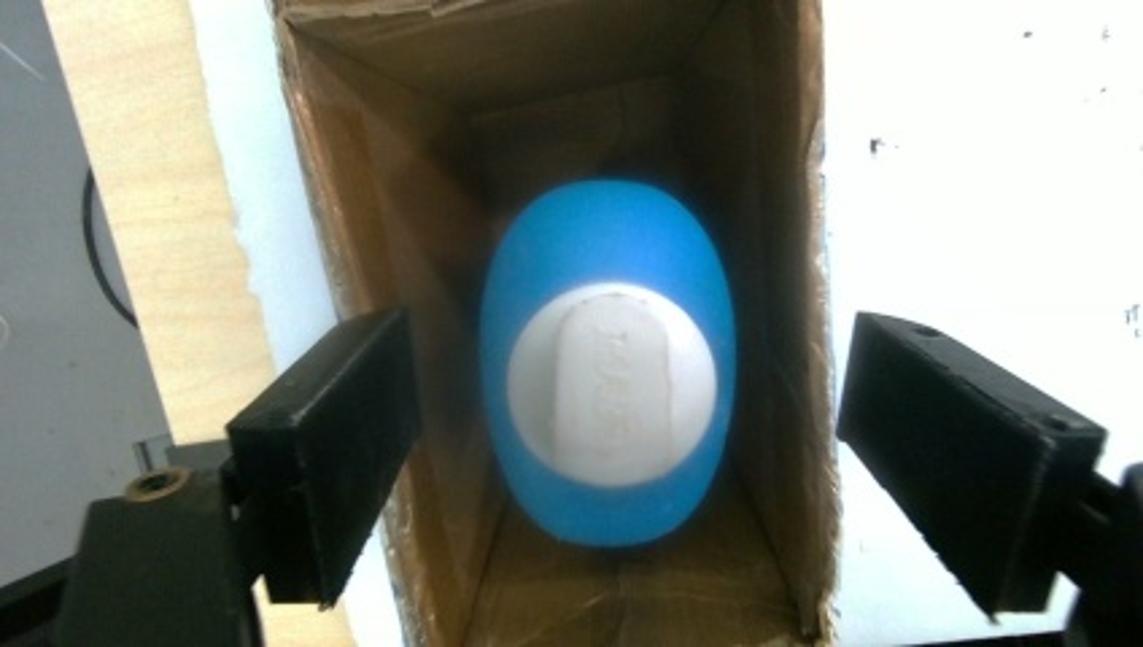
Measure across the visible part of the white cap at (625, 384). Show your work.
Physical span ≈ 3.1 cm
Edge pixels: (508, 384), (715, 384)
Span in the image = 715 - 508 = 207 px
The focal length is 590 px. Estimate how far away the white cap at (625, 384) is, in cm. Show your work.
Distance from the camera = focal length * physical span / span in the image = 590 * 3.1 / 207 = 8.8 cm
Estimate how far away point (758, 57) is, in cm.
12.9
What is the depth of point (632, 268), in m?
0.08
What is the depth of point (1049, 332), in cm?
26.7
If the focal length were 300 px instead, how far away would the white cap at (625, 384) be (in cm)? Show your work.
Distance from the camera = focal length * physical span / span in the image = 300 * 3.1 / 207 = 4.5 cm
